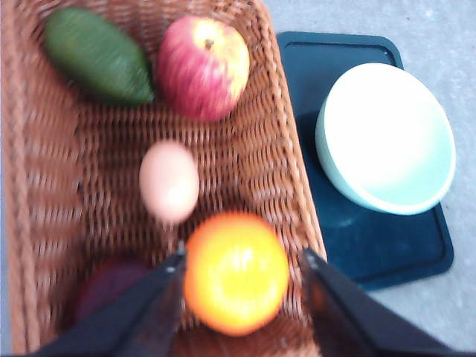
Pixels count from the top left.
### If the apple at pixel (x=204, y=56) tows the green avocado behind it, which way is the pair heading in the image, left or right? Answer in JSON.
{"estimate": "right"}

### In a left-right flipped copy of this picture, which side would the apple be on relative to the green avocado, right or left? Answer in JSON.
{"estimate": "left"}

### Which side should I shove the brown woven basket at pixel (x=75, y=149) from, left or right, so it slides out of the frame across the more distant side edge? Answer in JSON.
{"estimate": "left"}

